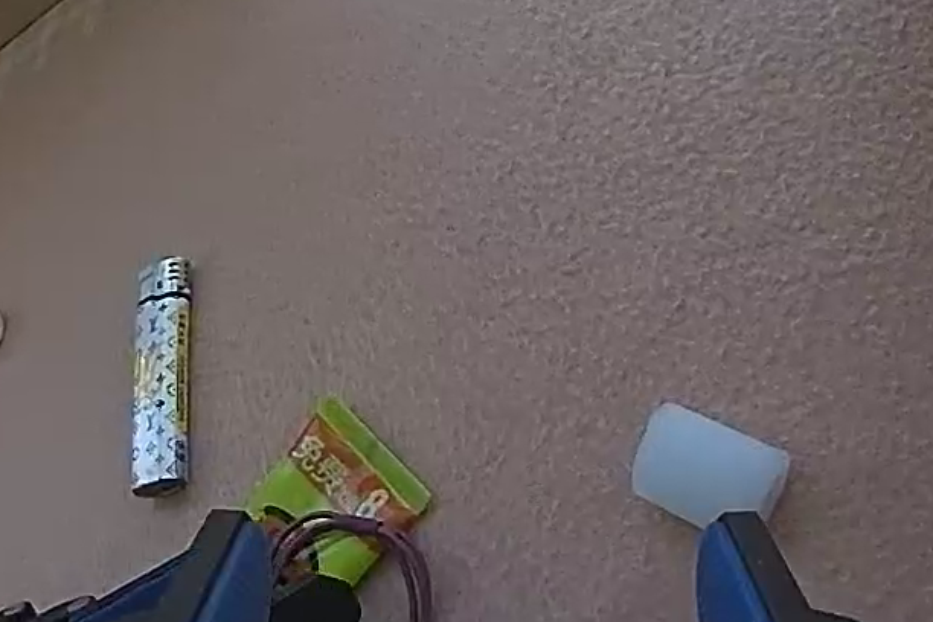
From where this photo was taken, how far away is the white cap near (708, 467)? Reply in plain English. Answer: The camera is separated from the white cap near (708, 467) by 18 cm.
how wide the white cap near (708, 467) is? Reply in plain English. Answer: The estimated width of the white cap near (708, 467) is 2 cm.
